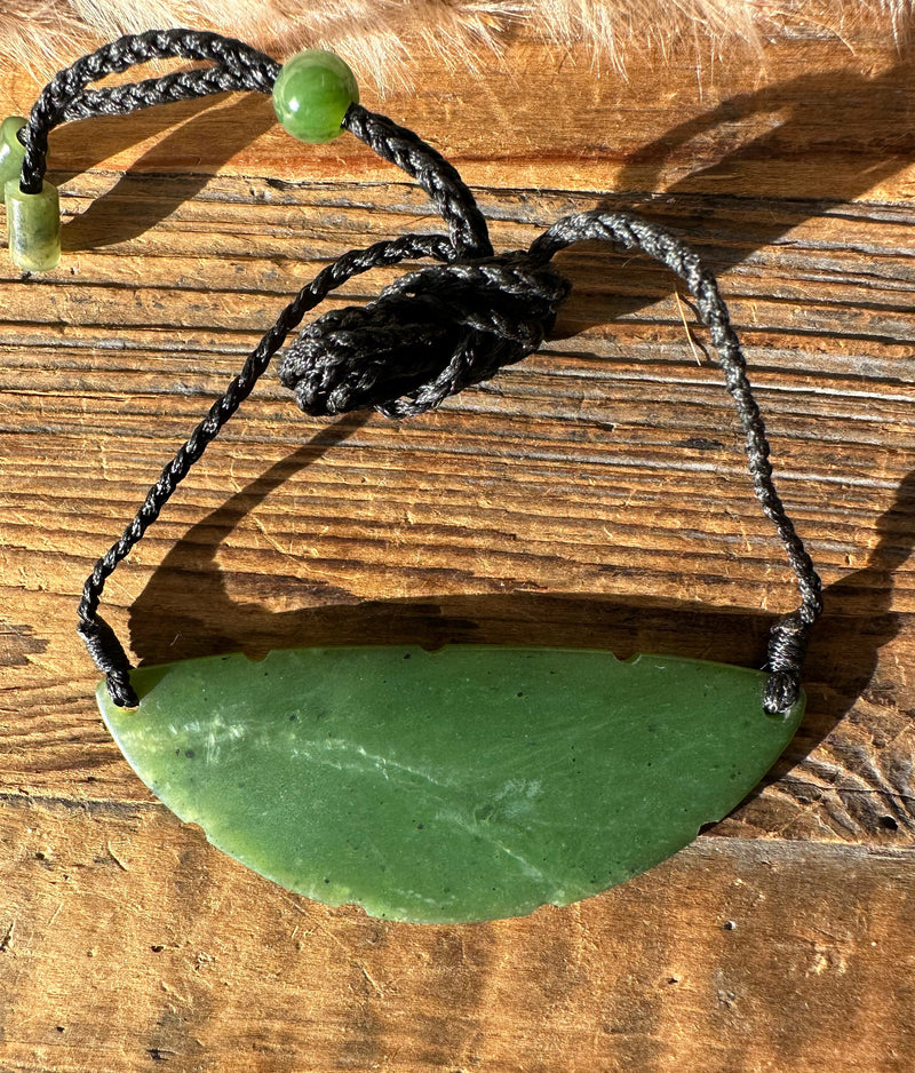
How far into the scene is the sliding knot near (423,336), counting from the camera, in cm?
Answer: 17.0
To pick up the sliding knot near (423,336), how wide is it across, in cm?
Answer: 1.4
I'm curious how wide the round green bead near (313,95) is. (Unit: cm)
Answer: 1.0
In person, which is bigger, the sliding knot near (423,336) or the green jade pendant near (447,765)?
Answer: green jade pendant
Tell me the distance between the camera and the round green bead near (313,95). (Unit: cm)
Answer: 17.1
